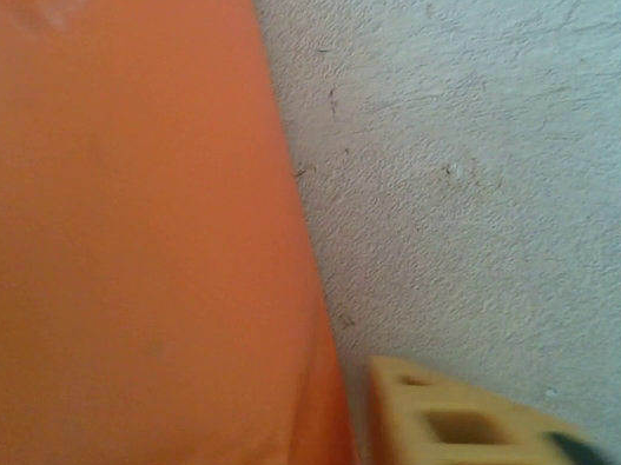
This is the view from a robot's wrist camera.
Q: Find the distance between the surface at [460, 312] and the camera. [meters]
A: About 0.086 metres.
Q: The surface at [329, 67] is how far from the camera in meters?
A: About 0.084 metres from the camera.
Q: Which one's further back, the surface at [108, 95] or the surface at [430, 231]?
A: The surface at [430, 231] sits farther back.
Q: What depth would a depth sensor at the camera report for the surface at [90, 11] in meters?
A: It's roughly 0.061 metres from the lens.
Q: How far is the surface at [430, 231] to the surface at [90, 11] in meters?
A: The distance is about 0.064 metres.
Q: depth of the surface at [606, 270]
[meters]
A: Somewhere near 0.076 metres.
Q: How much is the distance from the surface at [108, 95] to the surface at [493, 366] in meters?
A: About 0.078 metres apart.
